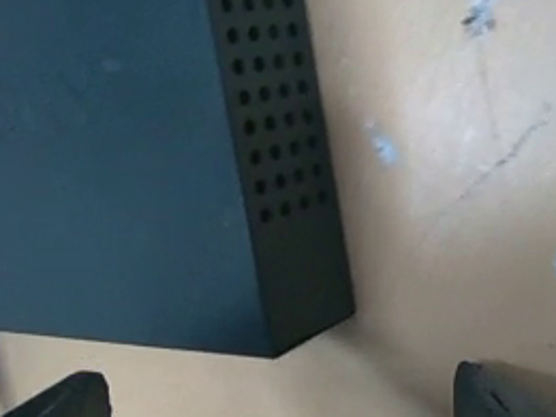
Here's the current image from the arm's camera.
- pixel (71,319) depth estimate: 7.1 inches.
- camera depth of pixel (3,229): 7.5 inches.
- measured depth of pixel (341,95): 6.0 inches.
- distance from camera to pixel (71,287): 7.0 inches.
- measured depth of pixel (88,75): 6.2 inches.
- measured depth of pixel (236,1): 5.5 inches.
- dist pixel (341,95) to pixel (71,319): 3.0 inches.
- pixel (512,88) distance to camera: 5.1 inches.
